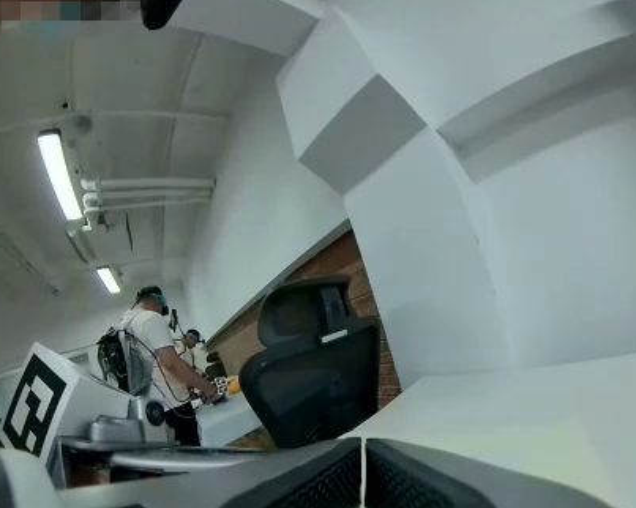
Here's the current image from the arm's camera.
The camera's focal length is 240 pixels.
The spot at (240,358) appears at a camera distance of 273 centimeters.
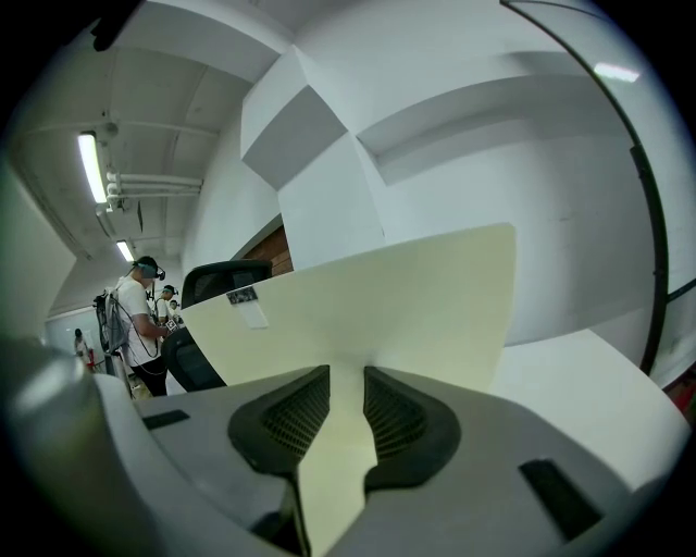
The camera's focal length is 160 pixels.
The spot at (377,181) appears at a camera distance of 50 centimeters.
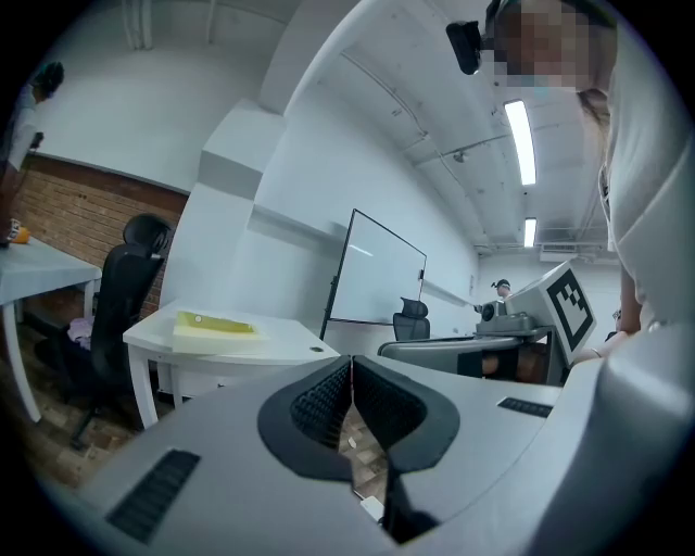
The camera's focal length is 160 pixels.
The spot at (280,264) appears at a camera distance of 123 centimeters.
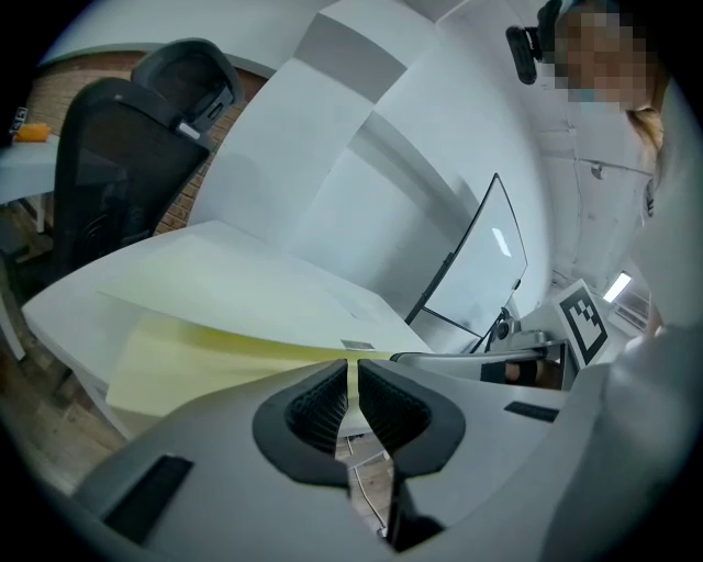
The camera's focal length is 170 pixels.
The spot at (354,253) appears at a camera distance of 91 centimeters.
